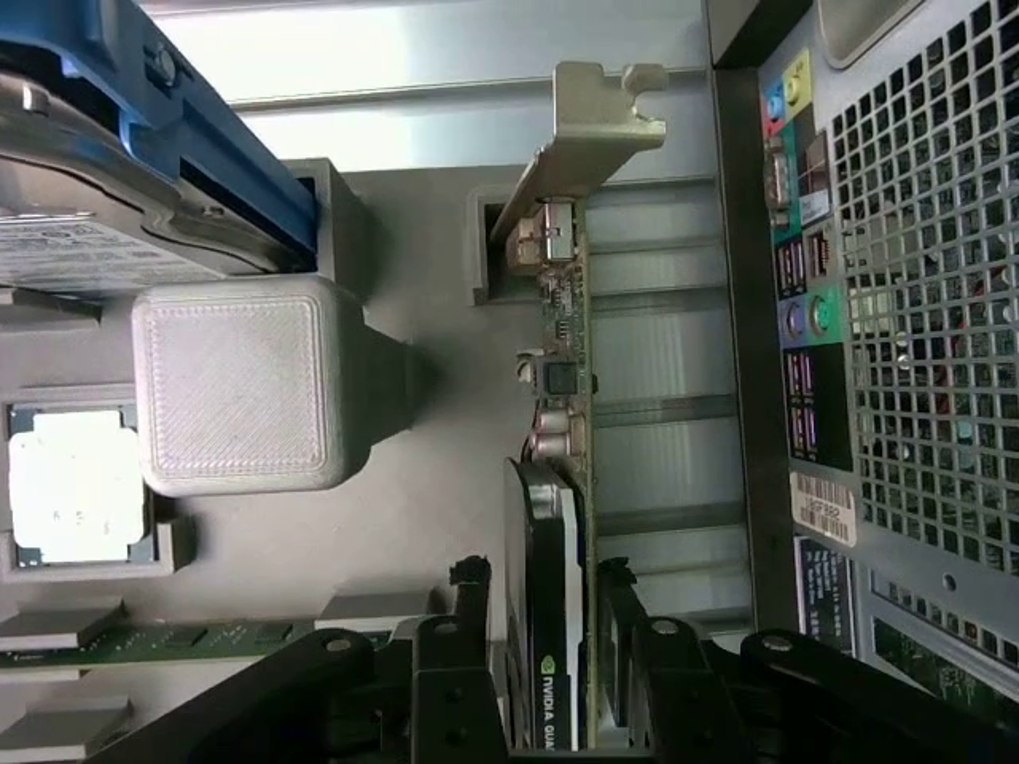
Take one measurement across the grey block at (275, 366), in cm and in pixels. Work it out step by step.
Real span ≈ 2.9 cm
Opposite edges: (270, 275), (283, 491)
Span in the image = √((283 − 270)² + (491 − 275)²) = 216 px
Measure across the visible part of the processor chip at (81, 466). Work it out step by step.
Real span ≈ 5.0 cm
Opposite edges: (81, 411), (81, 562)
Span in the image = 562 − 411 = 151 px
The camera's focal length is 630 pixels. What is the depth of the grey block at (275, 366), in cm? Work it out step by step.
Distance from the camera = focal length × real span / span in the image = 630 × 2.9 / 216 = 8.5 cm
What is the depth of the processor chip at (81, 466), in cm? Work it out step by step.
Distance from the camera = focal length × real span / span in the image = 630 × 5.0 / 151 = 20.9 cm
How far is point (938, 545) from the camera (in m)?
0.143
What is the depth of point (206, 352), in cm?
8.1
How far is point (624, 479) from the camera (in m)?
0.229
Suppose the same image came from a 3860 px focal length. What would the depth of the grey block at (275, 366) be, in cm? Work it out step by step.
Distance from the camera = focal length × real span / span in the image = 3860 × 2.9 / 216 = 51.8 cm
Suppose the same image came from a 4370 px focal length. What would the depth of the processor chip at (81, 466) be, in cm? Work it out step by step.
Distance from the camera = focal length × real span / span in the image = 4370 × 5.0 / 151 = 144.7 cm
